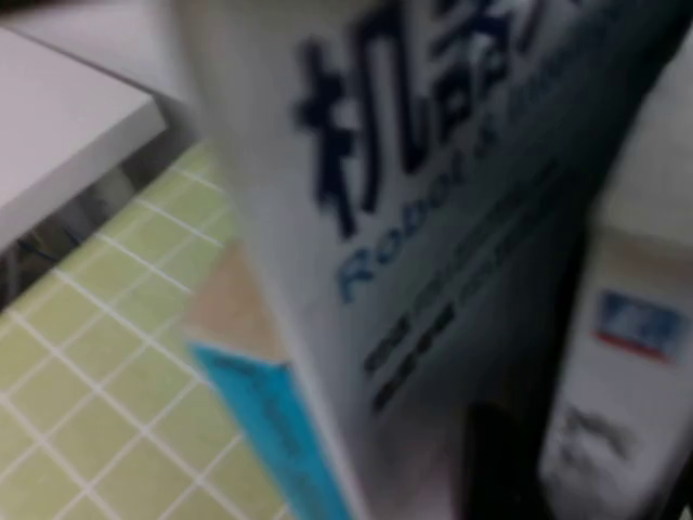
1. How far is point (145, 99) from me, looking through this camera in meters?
0.594 m
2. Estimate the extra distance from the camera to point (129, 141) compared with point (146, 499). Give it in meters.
0.239 m
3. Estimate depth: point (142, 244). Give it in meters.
0.480 m
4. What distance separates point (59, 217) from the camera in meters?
0.598 m
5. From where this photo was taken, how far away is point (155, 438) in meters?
0.376 m
